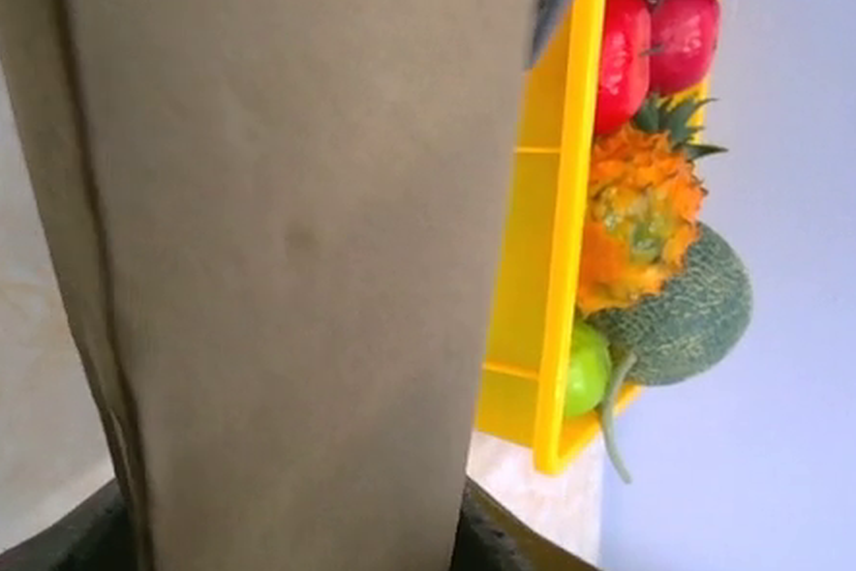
Prompt: Horizontal position check: is the cardboard @ (266, 97) right or left of the yellow tray @ (537, 281) in the image?
1) right
2) left
Response: 2

Prompt: Compared with the cardboard @ (266, 97), is the yellow tray @ (537, 281) farther from the camera or closer to it?
1) farther
2) closer
Response: 1

